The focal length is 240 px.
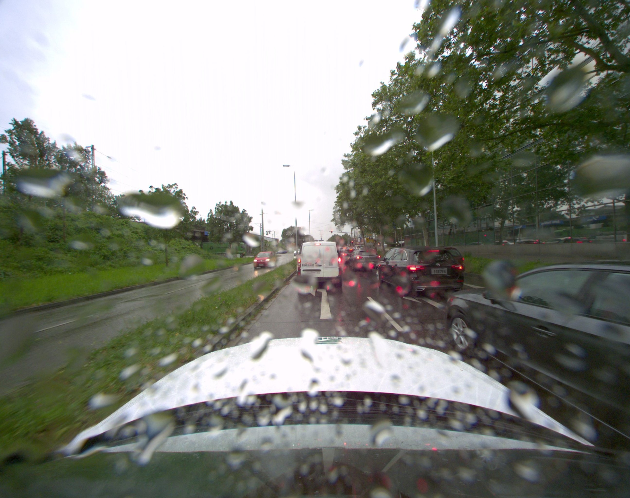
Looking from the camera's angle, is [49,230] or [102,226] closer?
[49,230]

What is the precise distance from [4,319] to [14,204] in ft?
49.5

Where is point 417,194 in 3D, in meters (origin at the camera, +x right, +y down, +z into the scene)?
(8.95, -4.81, 21.45)

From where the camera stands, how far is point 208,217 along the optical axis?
1380 inches

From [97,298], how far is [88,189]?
1470cm

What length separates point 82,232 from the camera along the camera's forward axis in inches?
860

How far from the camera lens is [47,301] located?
851cm

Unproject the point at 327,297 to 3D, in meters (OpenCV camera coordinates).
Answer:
(0.29, 1.82, 8.76)

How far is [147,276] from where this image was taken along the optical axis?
14.7m

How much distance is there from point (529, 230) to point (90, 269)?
114ft

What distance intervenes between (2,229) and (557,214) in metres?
39.4

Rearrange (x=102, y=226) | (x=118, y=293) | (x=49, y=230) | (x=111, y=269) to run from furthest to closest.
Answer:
(x=102, y=226), (x=49, y=230), (x=111, y=269), (x=118, y=293)

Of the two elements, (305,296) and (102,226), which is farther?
(102,226)

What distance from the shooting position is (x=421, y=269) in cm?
683

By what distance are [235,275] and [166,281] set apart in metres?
3.99

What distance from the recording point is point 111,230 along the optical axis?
82.4ft

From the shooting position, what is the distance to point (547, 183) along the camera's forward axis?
922 inches

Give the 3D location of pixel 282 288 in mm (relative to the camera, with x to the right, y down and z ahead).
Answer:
(-1429, 1544, 9156)

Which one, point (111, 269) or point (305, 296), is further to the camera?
point (111, 269)

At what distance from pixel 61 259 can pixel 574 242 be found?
3697cm

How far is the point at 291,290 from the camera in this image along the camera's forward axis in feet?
28.6

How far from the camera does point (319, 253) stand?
881cm

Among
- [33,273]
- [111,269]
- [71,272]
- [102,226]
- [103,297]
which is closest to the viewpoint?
[103,297]
